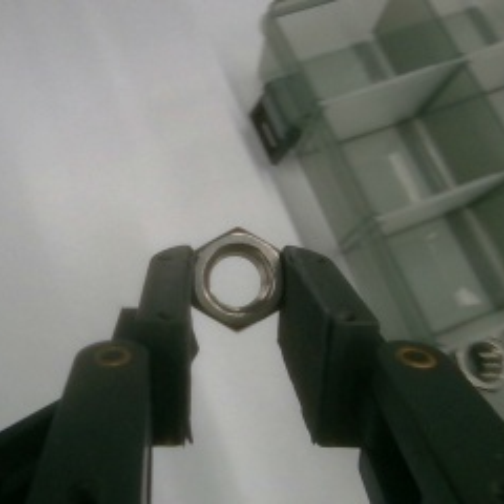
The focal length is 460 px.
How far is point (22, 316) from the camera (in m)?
0.190
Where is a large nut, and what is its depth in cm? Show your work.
Location: (236, 244)
Endpoints: (237, 229), (237, 328)
Size in pixels = 328 - 229 = 99 px
Actual size ≈ 2.1 cm
Depth = focal length × actual size / size in pixels = 460 × 2.1 / 99 = 9.8 cm
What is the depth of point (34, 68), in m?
0.220
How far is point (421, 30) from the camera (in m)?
0.192
